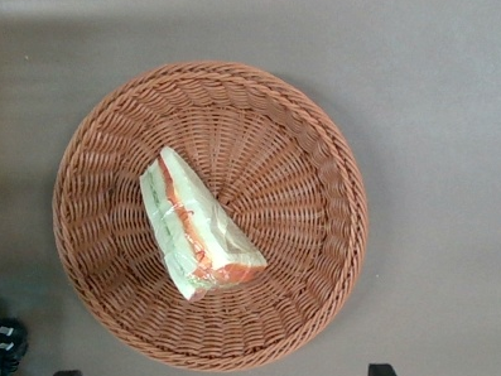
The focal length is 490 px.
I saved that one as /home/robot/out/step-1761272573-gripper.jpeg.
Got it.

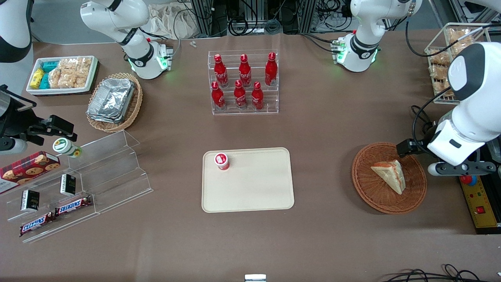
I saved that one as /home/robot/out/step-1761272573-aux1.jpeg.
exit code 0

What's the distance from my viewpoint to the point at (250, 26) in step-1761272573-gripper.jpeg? ~0.481 m
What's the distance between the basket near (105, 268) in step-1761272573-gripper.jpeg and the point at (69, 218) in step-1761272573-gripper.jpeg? ~0.062 m
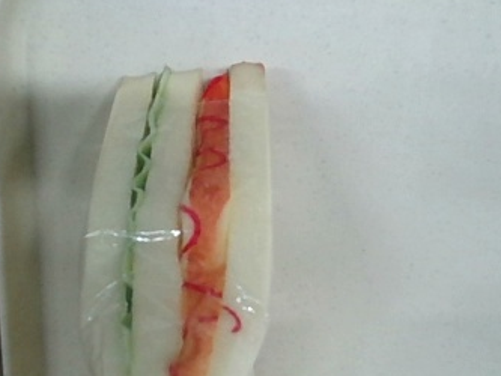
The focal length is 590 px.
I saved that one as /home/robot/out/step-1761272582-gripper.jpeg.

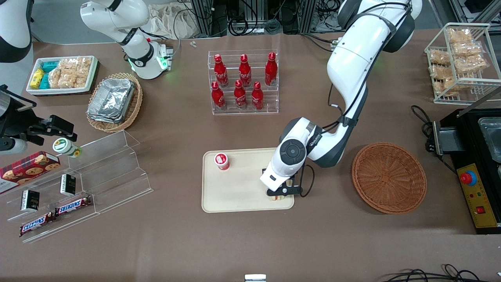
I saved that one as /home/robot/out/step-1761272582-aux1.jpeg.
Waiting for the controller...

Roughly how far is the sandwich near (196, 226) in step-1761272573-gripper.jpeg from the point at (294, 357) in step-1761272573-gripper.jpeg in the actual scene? ~0.211 m
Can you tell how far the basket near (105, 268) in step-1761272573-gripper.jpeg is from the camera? ~0.504 m
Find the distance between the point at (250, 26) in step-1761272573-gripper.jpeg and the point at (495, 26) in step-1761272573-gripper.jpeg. ~0.237 m
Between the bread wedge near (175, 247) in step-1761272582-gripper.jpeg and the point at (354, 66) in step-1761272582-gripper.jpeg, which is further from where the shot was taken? the point at (354, 66) in step-1761272582-gripper.jpeg
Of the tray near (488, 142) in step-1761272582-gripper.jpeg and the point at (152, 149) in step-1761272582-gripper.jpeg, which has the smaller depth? the point at (152, 149) in step-1761272582-gripper.jpeg
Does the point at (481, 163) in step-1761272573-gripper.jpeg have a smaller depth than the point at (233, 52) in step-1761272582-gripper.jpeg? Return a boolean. false
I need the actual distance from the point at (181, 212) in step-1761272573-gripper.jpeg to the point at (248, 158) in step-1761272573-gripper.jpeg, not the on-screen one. ~0.095 m
